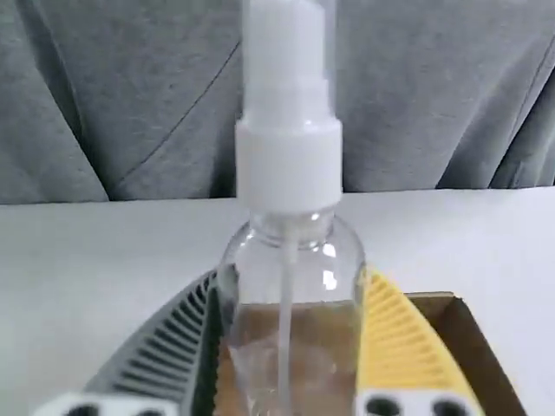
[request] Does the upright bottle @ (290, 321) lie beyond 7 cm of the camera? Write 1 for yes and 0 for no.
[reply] 1
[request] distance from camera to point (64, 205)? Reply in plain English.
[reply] Point (64, 205) lies at roughly 38.4 cm from the camera.
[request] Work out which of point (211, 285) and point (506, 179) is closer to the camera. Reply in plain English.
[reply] Out of point (211, 285) and point (506, 179), closest to the camera is point (211, 285).
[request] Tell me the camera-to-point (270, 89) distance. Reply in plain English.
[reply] Measured from the camera, point (270, 89) is 8.8 cm away.
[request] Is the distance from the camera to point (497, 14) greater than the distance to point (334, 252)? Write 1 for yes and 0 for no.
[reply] 1
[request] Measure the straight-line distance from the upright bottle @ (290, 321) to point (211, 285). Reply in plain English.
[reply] The straight-line distance between the upright bottle @ (290, 321) and point (211, 285) is 2.9 cm.
